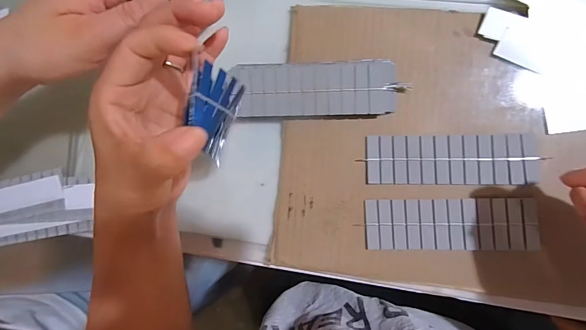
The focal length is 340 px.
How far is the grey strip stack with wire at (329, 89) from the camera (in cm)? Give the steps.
Opposite edges: (244, 91), (407, 87)
Physical size ≈ 13.6 cm
Size in pixels = √((407 - 244)² + (91 - 87)²) = 163 px
Depth = focal length × physical size / size in pixels = 340 × 13.6 / 163 = 28.4 cm
